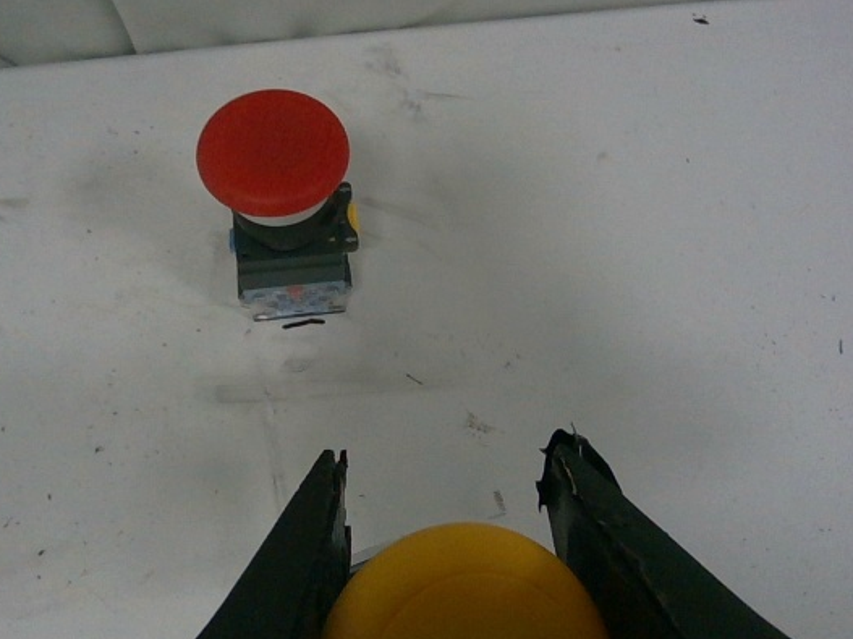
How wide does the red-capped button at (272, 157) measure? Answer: Around 3.8 centimeters
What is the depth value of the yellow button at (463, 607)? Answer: Around 7.0 centimeters
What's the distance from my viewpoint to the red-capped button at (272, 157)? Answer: Around 16.3 centimeters
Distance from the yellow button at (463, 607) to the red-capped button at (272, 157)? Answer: Around 12.2 centimeters
